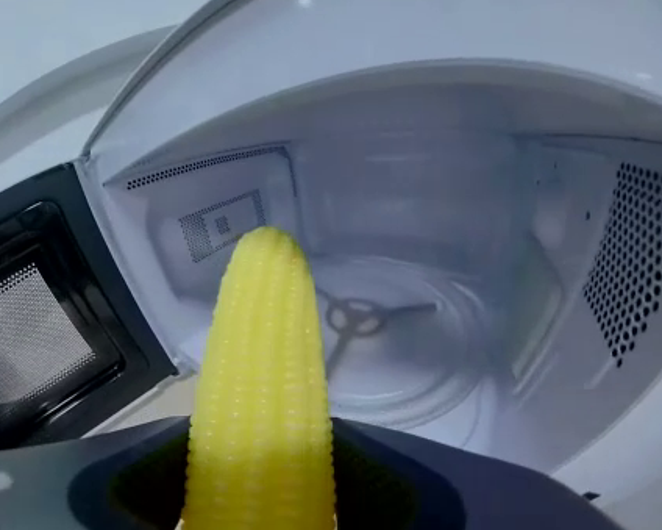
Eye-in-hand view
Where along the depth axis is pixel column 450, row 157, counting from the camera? Around 0.257m.
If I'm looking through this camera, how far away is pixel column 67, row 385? Around 0.114m.
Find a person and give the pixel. Can't see any person.
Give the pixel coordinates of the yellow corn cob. column 258, row 415
